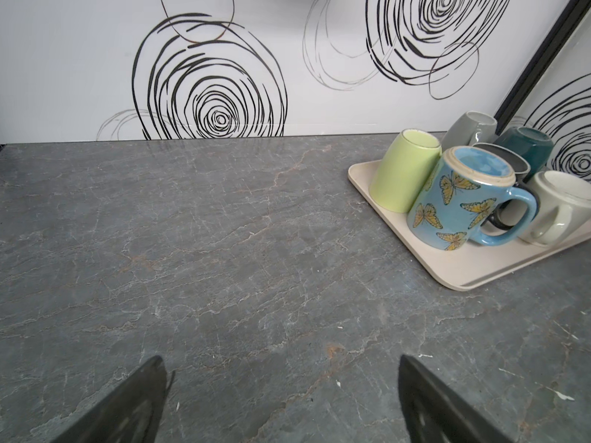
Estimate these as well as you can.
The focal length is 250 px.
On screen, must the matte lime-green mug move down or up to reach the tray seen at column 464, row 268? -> Down.
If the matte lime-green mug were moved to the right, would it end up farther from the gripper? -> Yes.
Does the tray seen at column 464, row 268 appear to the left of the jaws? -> No.
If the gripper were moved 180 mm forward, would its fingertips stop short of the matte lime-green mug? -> Yes.
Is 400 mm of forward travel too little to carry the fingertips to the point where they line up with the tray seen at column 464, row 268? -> No.
